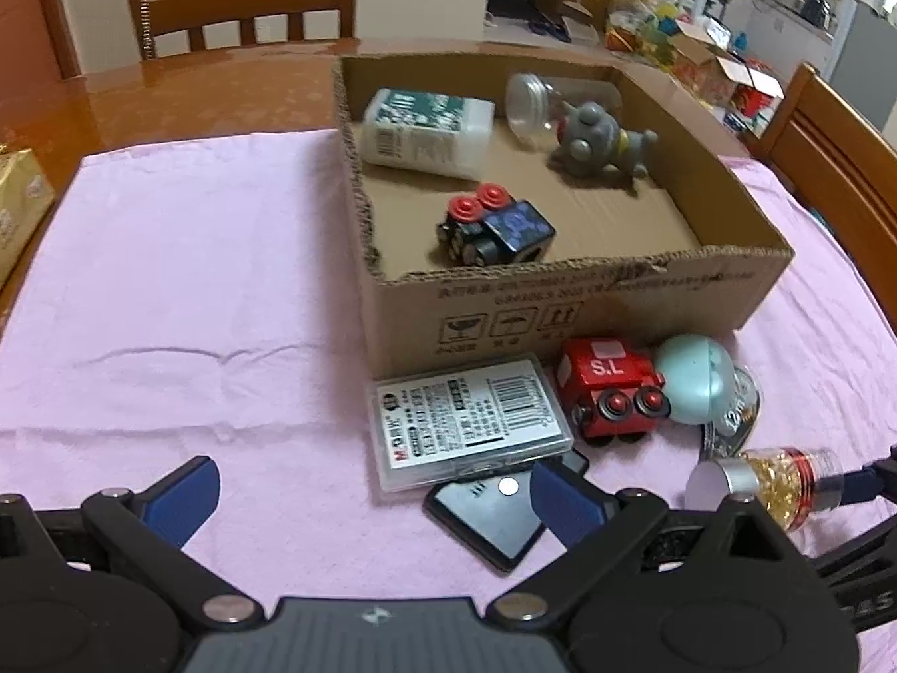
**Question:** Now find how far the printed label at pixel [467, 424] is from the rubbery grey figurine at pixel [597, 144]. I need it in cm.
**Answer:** Around 22.7 cm

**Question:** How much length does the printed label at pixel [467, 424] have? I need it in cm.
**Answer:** Around 7.6 cm

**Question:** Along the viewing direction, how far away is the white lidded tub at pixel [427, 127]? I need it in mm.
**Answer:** Around 290 mm

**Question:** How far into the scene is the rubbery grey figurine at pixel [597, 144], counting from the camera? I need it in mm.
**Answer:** Around 301 mm

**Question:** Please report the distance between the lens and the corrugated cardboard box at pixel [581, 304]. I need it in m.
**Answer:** Around 0.210 m

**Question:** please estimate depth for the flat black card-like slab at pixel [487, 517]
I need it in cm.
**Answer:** Around 19.7 cm

